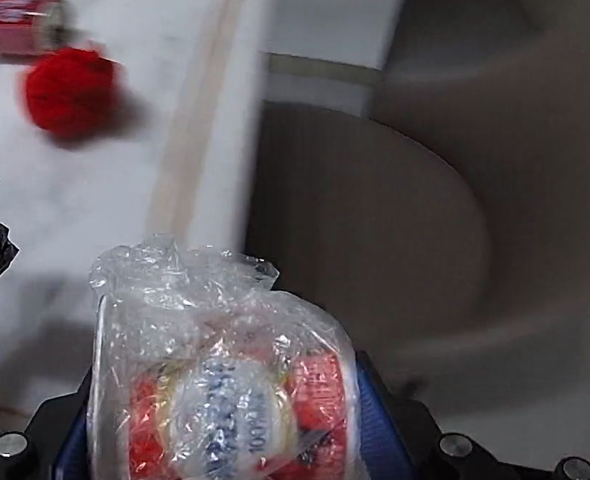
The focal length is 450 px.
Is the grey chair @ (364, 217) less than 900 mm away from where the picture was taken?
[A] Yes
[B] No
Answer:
[A] Yes
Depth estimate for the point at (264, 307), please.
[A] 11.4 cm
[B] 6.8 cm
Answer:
[A] 11.4 cm
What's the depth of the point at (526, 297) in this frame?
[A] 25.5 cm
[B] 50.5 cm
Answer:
[B] 50.5 cm
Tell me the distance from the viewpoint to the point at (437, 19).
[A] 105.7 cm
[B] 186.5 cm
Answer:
[B] 186.5 cm
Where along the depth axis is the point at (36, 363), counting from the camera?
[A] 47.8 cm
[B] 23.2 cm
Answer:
[B] 23.2 cm
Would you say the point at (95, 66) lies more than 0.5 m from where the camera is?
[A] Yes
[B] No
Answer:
[B] No
